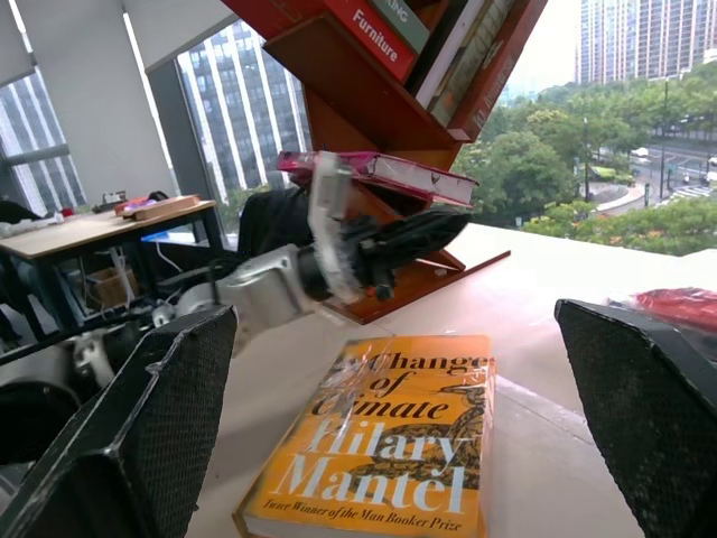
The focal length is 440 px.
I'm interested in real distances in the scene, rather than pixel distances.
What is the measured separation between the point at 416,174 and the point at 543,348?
0.629 feet

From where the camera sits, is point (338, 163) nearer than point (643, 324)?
No

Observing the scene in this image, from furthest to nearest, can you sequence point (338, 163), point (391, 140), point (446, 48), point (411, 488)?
point (391, 140)
point (446, 48)
point (338, 163)
point (411, 488)

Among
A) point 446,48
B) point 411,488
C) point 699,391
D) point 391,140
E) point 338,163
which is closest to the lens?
point 699,391

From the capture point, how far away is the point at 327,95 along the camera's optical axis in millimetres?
559

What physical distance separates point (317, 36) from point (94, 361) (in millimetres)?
355

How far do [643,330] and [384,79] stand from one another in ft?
1.444

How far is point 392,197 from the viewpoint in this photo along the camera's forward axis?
1.652 ft

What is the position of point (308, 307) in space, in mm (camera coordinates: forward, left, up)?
(365, 37, -31)

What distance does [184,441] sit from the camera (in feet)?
0.237

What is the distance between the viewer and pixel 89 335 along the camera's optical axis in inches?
12.72

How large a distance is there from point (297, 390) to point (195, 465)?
0.332m

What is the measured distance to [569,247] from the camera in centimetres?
58.0

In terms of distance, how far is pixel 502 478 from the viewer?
262 millimetres

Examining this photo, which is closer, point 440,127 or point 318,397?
point 318,397

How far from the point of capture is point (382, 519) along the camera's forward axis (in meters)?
0.228

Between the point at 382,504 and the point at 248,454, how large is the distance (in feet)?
0.444

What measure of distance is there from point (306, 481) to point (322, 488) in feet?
0.040

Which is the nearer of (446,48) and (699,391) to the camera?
(699,391)

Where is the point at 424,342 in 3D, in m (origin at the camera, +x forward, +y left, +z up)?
(0.380, -0.061, -0.062)

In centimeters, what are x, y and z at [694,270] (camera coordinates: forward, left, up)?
(34.3, -26.8, 0.0)

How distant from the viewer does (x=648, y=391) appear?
0.228 feet

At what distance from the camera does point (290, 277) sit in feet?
1.145
